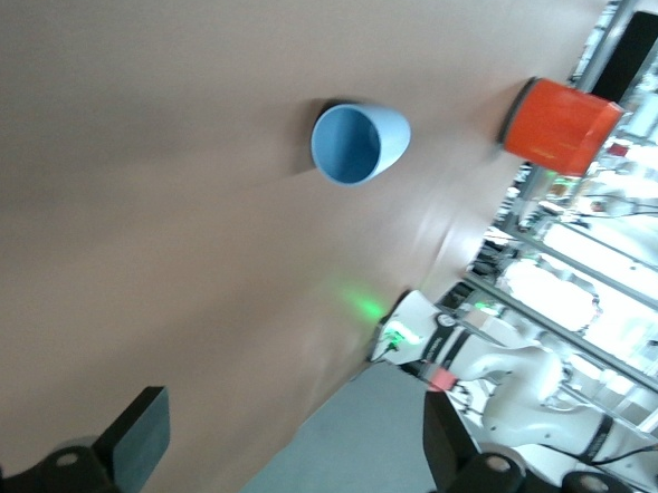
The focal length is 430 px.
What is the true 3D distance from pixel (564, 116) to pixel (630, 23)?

Around 116.0 cm.

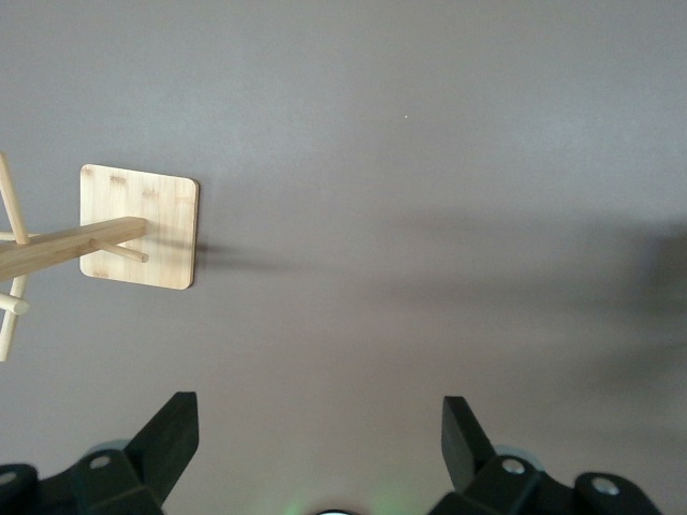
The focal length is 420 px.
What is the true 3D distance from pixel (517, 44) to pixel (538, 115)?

Around 9.5 cm.

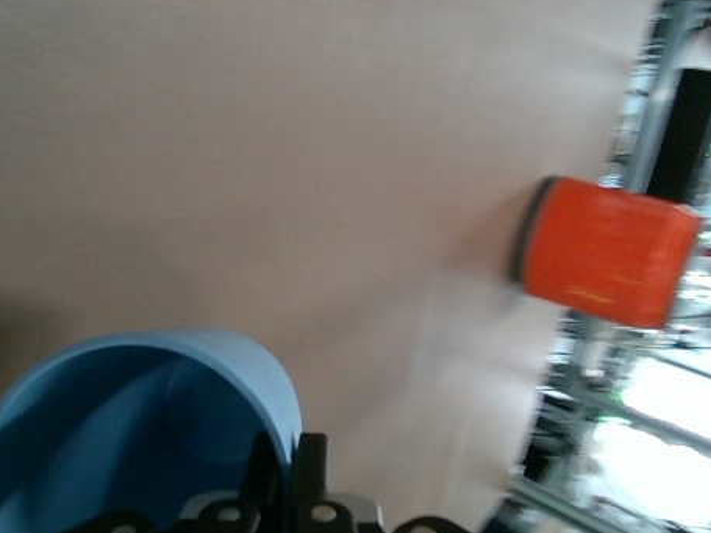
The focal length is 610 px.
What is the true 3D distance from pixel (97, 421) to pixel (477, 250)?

Around 56.8 cm.

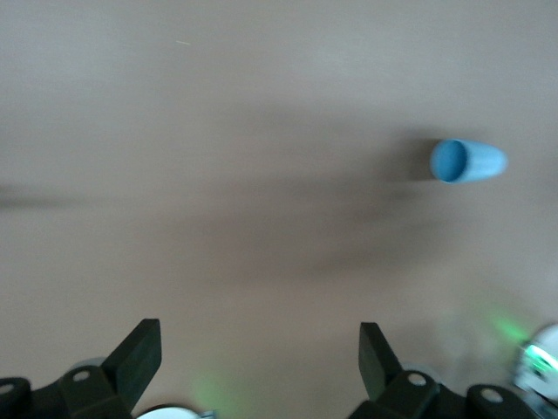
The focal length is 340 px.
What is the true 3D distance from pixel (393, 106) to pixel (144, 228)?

Around 44.9 cm.

